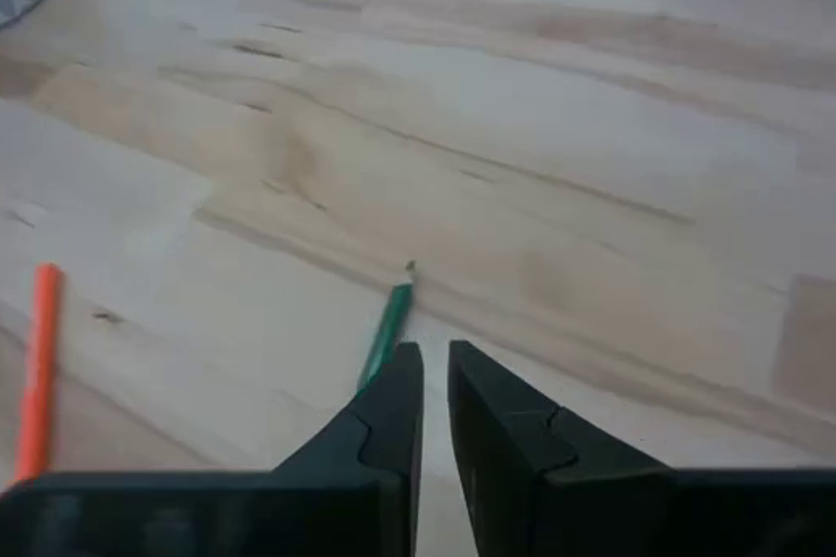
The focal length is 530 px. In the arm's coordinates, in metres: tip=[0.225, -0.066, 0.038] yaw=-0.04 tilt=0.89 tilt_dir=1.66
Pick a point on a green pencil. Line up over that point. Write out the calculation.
Green pencil: pixel (389, 322)
Spot straight below the gripper: (448, 425)
Offset right in the picture: about -0.018 m
Offset up in the picture: about 0.035 m
Picture right, in the arm's axes = (cos(yaw), sin(yaw)) = (cos(-0.04), sin(-0.04)) = (0.999, -0.040)
Picture up, in the arm's axes = (-sin(yaw), cos(yaw)) = (0.040, 0.999)
Move = offset right * picture right + offset up * picture up = -0.018 * (0.999, -0.040) + 0.035 * (0.040, 0.999) = (-0.017, 0.036) m
New position = tip + move = (0.225, -0.066) + (-0.017, 0.036) = (0.208, -0.030) m
Distance to move = sqrt((-0.017)^2 + 0.036^2) = 0.040 m
Lined up to begin with (within 0.02 m)? 0.040 >= 0.02, so no
